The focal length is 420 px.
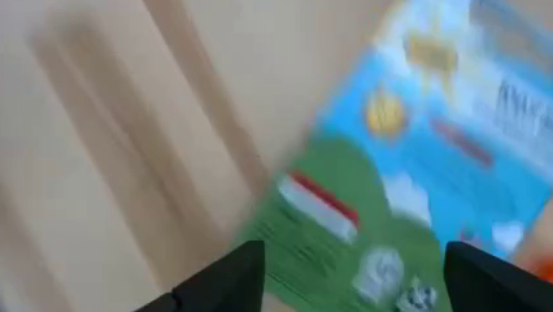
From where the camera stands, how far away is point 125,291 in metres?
0.153

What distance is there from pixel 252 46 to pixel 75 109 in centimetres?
6.8

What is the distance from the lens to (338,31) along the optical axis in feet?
0.515

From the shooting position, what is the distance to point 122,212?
156mm

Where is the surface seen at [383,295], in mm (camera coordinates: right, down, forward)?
(32, 41, 119)

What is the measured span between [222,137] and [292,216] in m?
0.047

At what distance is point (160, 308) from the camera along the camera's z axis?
2.68 inches

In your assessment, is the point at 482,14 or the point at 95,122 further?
the point at 95,122

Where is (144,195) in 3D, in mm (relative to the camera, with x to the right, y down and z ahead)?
(-47, 15, 156)

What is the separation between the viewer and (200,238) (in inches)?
6.02

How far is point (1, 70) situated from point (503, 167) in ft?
0.575

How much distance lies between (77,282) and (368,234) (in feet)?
0.347

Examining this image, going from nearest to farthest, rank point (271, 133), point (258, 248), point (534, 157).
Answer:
point (258, 248) < point (534, 157) < point (271, 133)

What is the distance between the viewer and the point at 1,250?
15.7cm

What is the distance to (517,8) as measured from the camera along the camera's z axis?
0.502 feet

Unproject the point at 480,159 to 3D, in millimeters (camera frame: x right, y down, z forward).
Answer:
(61, 1, 121)

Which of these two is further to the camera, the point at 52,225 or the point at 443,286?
the point at 52,225

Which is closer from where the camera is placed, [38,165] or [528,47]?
[528,47]

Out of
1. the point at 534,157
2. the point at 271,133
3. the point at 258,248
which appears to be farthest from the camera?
the point at 271,133

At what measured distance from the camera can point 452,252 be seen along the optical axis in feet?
0.316

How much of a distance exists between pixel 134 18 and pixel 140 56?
0.046ft

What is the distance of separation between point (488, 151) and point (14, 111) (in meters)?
0.163

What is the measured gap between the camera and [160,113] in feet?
0.519
